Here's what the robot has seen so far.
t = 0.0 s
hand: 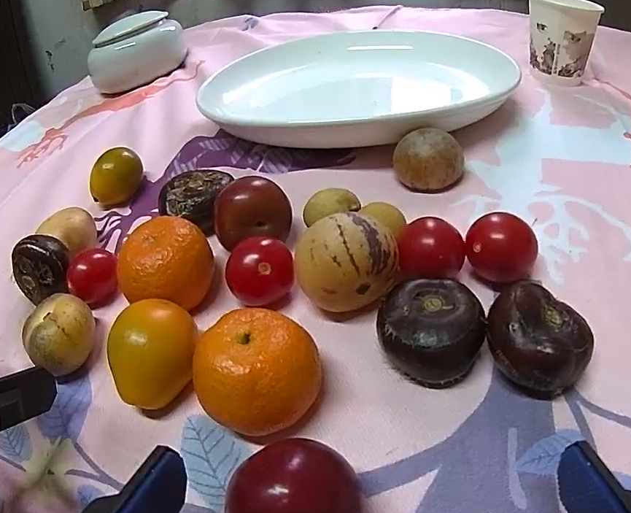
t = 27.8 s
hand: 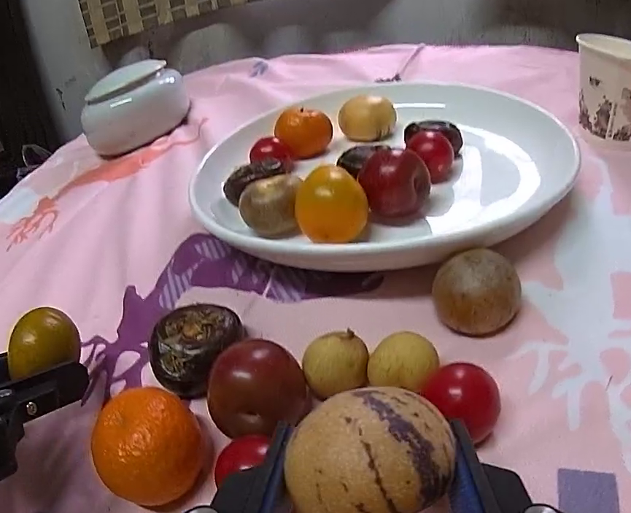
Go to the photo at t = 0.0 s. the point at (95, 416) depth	0.165 m
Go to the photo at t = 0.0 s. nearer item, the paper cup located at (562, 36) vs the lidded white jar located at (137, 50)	The paper cup
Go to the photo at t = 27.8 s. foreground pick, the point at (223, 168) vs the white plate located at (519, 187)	The white plate located at (519, 187)
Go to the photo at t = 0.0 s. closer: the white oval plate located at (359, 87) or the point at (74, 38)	The white oval plate located at (359, 87)
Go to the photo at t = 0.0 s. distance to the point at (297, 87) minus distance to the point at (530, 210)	0.173 m
